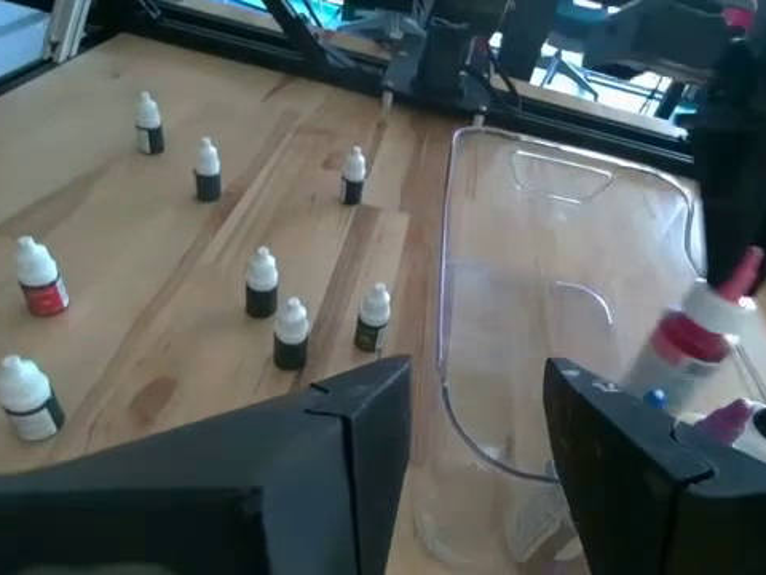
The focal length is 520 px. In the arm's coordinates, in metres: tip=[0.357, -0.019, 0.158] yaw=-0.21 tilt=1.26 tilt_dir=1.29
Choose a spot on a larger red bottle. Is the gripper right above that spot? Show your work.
Larger red bottle: at (693, 336)
Spot straight below the gripper: below the image
Error right in the image ≈ 0.122 m
Error up in the image ≈ 0.096 m
Image right, in the arm's axes = (cos(yaw), sin(yaw)) = (cos(-0.21), sin(-0.21)) = (0.978, -0.208)
Image up, in the arm's axes = (-sin(yaw), cos(yaw)) = (0.208, 0.978)
Move = error right × image right + error up × image up = 0.122 × (0.978, -0.208) + 0.096 × (0.208, 0.978) = (0.139, 0.069) m
New position = tip + move = (0.357, -0.019) + (0.139, 0.069) = (0.496, 0.050) m
Distance to move = √(0.139² + 0.069²) = 0.155 m
Lined up (within 0.02 m)? 0.155 ≥ 0.02, so no
